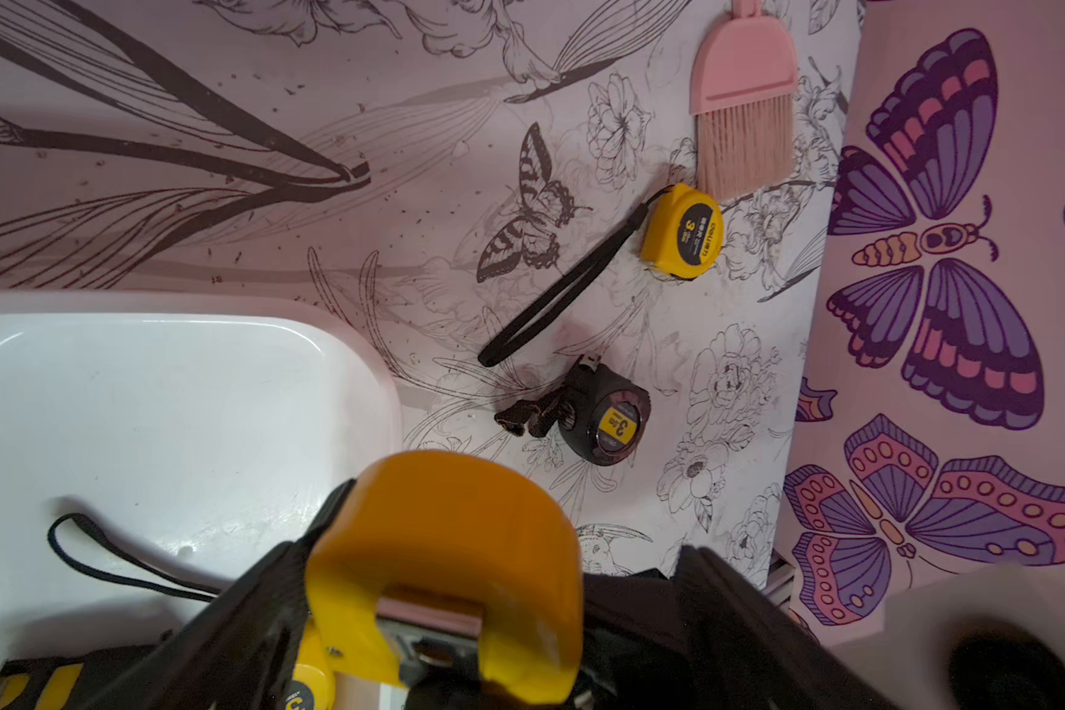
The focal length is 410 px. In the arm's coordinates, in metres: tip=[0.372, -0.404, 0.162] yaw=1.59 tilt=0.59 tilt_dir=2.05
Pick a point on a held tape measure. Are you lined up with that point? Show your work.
Held tape measure: pixel (443, 547)
Where the gripper would land: (358, 383)
Offset right in the picture ≈ -0.018 m (as if seen from straight overhead; perspective puts the point's pixel right of the landing spot)
Offset up in the picture ≈ 0.019 m (as if seen from straight overhead; perspective puts the point's pixel below the landing spot)
Picture right, in the arm's axes = (cos(yaw), sin(yaw)) = (cos(1.59), sin(1.59)) = (-0.019, 1.000)
Picture up, in the arm's axes = (-sin(yaw), cos(yaw)) = (-1.000, -0.019)
Move = offset right * picture right + offset up * picture up = -0.018 * (-0.019, 1.000) + 0.019 * (-1.000, -0.019) = (-0.019, -0.018) m
Target = tip + move = (0.372, -0.404) + (-0.019, -0.018) = (0.353, -0.422) m
Length of the move = sqrt((-0.019)^2 + (-0.018)^2) = 0.026 m
Lined up (within 0.02 m)? 0.026 >= 0.02, so no
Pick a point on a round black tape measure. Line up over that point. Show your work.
Round black tape measure: pixel (607, 418)
Where the gripper would land: (358, 383)
Offset right in the picture ≈ 0.141 m
Offset up in the picture ≈ -0.036 m
Picture right, in the arm's axes = (cos(yaw), sin(yaw)) = (cos(1.59), sin(1.59)) = (-0.019, 1.000)
Picture up, in the arm's axes = (-sin(yaw), cos(yaw)) = (-1.000, -0.019)
Move = offset right * picture right + offset up * picture up = 0.141 * (-0.019, 1.000) + (-0.036) * (-1.000, -0.019) = (0.033, 0.142) m
Target = tip + move = (0.372, -0.404) + (0.033, 0.142) = (0.405, -0.262) m
Length of the move = sqrt(0.033^2 + 0.142^2) = 0.146 m
Already lined up (within 0.02 m)? 0.146 >= 0.02, so no
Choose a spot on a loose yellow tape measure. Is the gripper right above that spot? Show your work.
Loose yellow tape measure: pixel (684, 229)
Where the gripper would land: (358, 383)
Offset right in the picture ≈ 0.209 m
Offset up in the picture ≈ 0.073 m
Picture right, in the arm's axes = (cos(yaw), sin(yaw)) = (cos(1.59), sin(1.59)) = (-0.019, 1.000)
Picture up, in the arm's axes = (-sin(yaw), cos(yaw)) = (-1.000, -0.019)
Move = offset right * picture right + offset up * picture up = 0.209 * (-0.019, 1.000) + 0.073 * (-1.000, -0.019) = (-0.077, 0.208) m
Target = tip + move = (0.372, -0.404) + (-0.077, 0.208) = (0.295, -0.196) m
Length of the move = sqrt((-0.077)^2 + 0.208^2) = 0.222 m
Lined up (within 0.02 m)? 0.222 >= 0.02, so no
